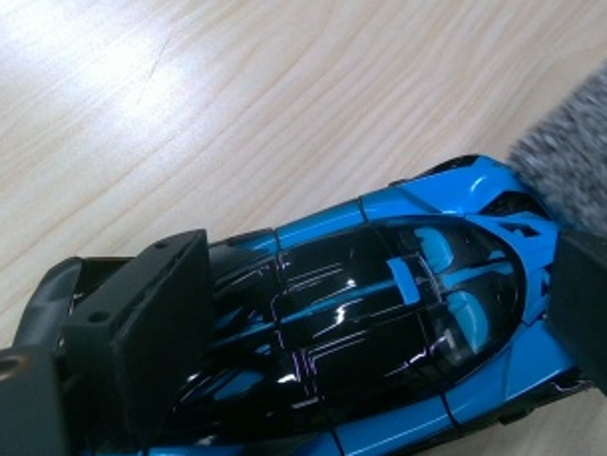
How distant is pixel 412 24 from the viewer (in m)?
0.189

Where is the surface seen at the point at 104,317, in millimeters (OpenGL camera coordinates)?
(-29, -13, -65)

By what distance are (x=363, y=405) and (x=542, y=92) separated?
0.461ft

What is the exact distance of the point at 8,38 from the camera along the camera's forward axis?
0.710 feet

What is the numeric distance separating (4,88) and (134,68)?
0.057m

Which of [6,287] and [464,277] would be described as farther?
[6,287]

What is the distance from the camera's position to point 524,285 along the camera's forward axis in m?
0.103

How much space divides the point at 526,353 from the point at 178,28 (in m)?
0.198

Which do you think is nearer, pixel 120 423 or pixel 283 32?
pixel 120 423

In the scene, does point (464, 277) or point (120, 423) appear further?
point (464, 277)

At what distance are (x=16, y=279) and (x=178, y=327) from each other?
4.08 inches

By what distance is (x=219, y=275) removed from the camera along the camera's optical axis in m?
0.102

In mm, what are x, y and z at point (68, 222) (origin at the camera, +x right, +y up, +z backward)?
(-83, 2, -160)

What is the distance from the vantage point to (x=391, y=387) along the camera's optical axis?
9.3cm

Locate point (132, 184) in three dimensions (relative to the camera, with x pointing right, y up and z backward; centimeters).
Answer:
(-6.3, 1.6, -16.5)

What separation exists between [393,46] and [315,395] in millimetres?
151

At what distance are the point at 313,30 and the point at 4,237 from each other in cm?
14.8

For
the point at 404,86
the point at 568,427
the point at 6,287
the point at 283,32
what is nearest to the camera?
the point at 568,427

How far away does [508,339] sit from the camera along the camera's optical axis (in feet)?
0.318

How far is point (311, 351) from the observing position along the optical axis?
94 millimetres

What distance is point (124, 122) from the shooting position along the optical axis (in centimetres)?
18.1

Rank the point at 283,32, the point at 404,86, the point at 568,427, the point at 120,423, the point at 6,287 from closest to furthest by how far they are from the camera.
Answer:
the point at 120,423 < the point at 568,427 < the point at 6,287 < the point at 404,86 < the point at 283,32

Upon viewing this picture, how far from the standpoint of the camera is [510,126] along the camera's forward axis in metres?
0.156
